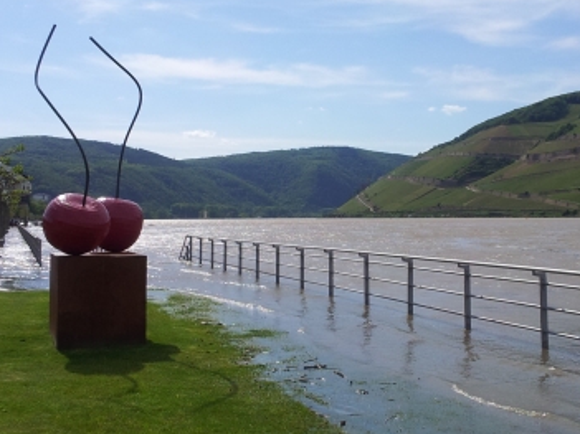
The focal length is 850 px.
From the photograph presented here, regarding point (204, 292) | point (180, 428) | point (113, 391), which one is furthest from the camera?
point (204, 292)

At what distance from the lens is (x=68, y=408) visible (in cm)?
656

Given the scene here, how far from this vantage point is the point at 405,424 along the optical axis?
647cm

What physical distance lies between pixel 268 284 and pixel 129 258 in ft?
34.4

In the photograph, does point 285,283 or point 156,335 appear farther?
point 285,283

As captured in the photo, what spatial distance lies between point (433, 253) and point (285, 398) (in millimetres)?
33327

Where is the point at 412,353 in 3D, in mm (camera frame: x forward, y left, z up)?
(10000, -1445, -1619)

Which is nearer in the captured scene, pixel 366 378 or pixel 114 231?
pixel 366 378

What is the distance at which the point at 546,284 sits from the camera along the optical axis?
9744mm

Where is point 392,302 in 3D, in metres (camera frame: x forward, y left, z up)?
(15.72, -1.90, -1.59)

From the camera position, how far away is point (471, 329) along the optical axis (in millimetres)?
11975

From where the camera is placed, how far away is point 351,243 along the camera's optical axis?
5491 centimetres

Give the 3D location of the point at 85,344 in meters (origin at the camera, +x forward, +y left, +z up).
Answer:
(9.46, 2.20, -1.37)

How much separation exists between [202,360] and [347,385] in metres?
1.63

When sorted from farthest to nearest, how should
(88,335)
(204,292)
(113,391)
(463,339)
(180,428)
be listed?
(204,292) → (463,339) → (88,335) → (113,391) → (180,428)

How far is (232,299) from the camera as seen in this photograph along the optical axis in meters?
16.6

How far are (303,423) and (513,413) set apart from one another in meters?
1.93

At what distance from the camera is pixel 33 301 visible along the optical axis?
48.0 ft

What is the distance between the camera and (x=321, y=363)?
9.24 metres

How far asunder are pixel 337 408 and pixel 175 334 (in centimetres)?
405

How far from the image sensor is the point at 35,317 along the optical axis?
1215 centimetres

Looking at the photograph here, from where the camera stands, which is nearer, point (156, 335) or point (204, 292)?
point (156, 335)

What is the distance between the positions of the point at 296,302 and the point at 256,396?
8699 mm
